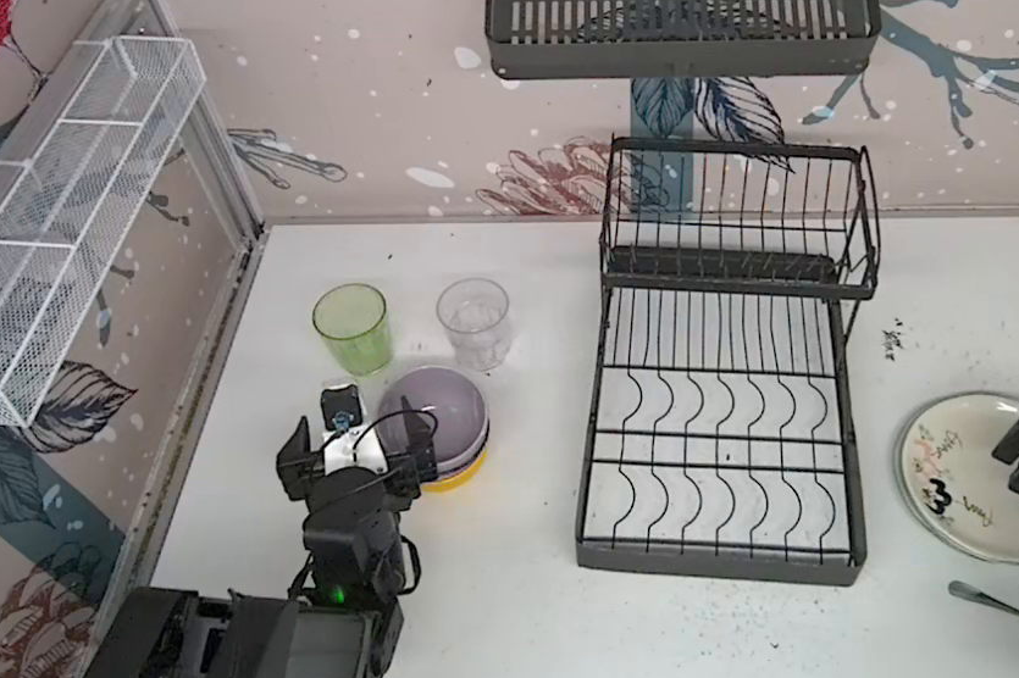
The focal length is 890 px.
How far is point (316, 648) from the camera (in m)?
0.590
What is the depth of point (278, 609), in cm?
49.4
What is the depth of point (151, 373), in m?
1.133
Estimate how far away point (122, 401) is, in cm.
99.4
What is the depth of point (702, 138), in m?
1.184
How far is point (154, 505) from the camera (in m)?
1.021
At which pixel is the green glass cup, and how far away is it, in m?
(352, 320), 1.019 m
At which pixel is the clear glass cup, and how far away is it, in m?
(474, 315), 1.091 m
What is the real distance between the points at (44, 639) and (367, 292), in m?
0.462
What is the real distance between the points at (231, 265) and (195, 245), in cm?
9.9
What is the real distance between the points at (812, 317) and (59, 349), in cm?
78.2
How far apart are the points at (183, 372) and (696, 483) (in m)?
0.674
